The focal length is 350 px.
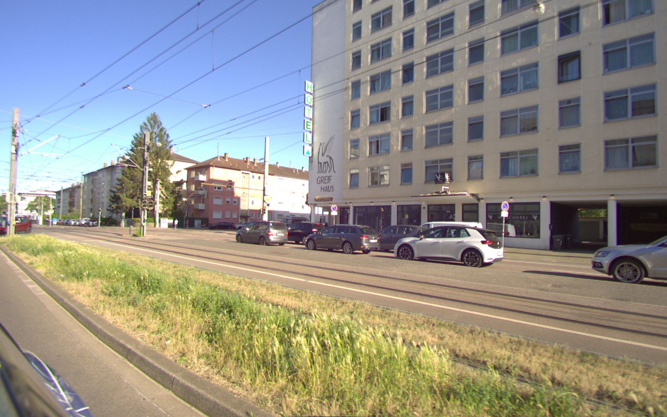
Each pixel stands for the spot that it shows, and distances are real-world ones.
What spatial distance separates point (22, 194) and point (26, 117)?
484 cm

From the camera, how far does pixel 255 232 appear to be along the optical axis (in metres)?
22.6

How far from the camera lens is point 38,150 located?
911 inches

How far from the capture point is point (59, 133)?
23.9 m

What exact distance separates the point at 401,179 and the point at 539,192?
10352mm

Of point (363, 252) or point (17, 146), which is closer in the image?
point (363, 252)

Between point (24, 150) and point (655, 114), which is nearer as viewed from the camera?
point (655, 114)

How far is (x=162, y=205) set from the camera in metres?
67.9

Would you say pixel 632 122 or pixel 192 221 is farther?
pixel 192 221

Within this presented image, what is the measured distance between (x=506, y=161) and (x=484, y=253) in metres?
16.7

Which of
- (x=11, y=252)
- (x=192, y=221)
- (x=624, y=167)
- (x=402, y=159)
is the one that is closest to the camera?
(x=11, y=252)

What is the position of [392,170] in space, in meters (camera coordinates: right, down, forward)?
(5.57, -3.09, 30.10)

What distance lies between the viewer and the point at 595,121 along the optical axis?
2053 centimetres

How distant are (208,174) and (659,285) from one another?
68.1 m

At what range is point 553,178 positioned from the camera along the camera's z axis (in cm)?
2186

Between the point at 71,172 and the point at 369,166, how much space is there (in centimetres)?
3056

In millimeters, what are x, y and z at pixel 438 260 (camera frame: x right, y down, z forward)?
(3981, 1861, 12553)

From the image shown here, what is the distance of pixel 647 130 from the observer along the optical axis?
62.2ft

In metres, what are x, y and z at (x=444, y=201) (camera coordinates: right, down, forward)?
(9.17, -0.46, 27.27)

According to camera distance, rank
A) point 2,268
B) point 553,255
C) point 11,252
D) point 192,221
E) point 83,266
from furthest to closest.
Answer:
point 192,221 → point 553,255 → point 11,252 → point 2,268 → point 83,266

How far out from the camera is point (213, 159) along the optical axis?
6967cm

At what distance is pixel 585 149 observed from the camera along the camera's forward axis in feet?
68.3

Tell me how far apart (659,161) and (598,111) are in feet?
13.3
